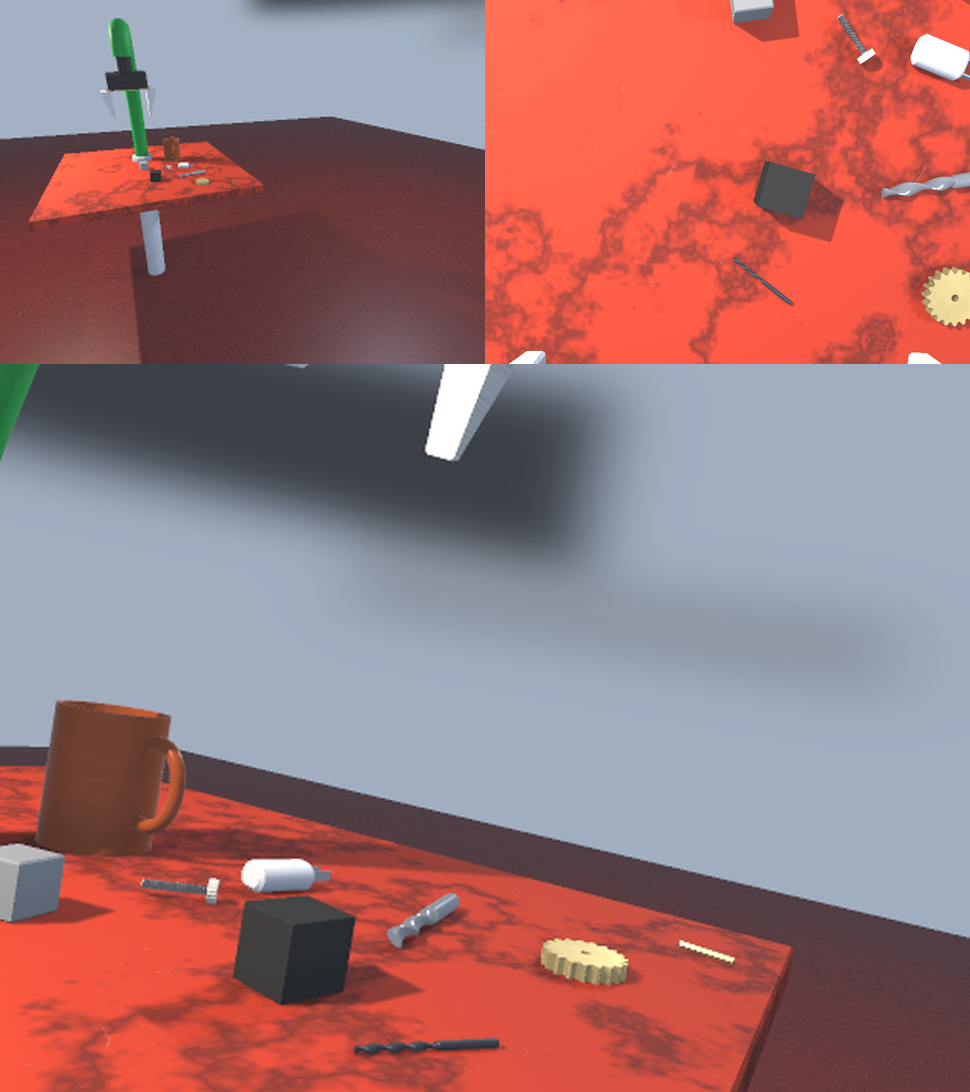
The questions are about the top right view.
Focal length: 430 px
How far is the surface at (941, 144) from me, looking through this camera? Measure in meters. It's roughly 0.377 m from the lens.
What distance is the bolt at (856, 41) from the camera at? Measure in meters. That's 0.358 m.
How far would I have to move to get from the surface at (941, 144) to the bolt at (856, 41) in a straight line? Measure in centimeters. Close to 11.9 cm.
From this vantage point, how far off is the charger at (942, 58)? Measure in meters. 0.353 m.
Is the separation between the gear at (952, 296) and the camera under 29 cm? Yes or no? No.
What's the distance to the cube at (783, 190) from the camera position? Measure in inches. It's about 13.3 in away.
